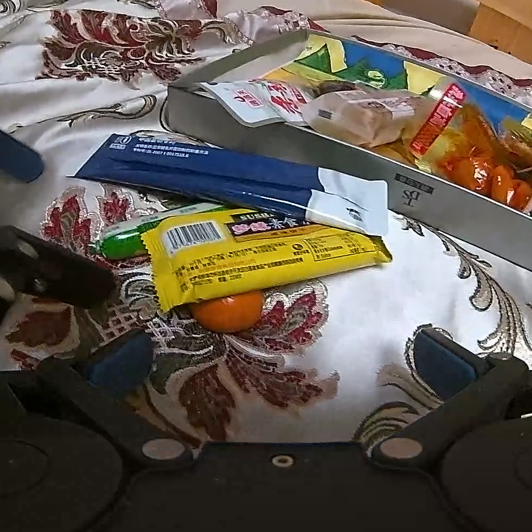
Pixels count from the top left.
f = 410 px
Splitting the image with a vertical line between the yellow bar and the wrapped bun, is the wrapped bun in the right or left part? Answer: Right
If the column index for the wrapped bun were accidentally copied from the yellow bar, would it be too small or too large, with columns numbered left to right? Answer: Too small
